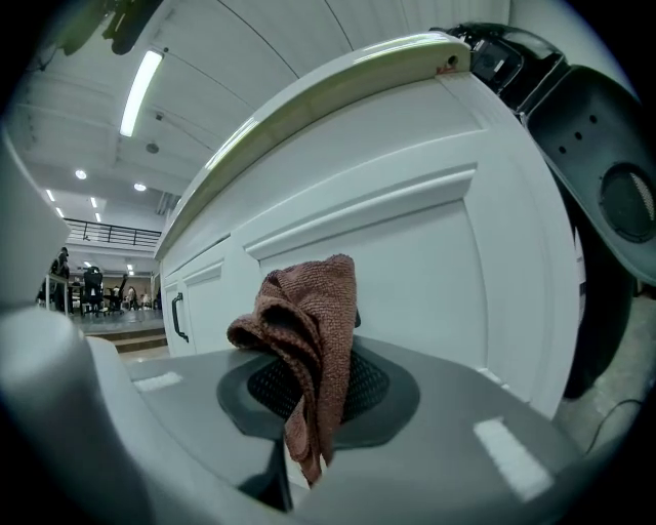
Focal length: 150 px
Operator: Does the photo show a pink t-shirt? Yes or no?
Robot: no
Operator: Locate the reddish-brown knitted cloth with one point.
Robot: (x=309, y=338)
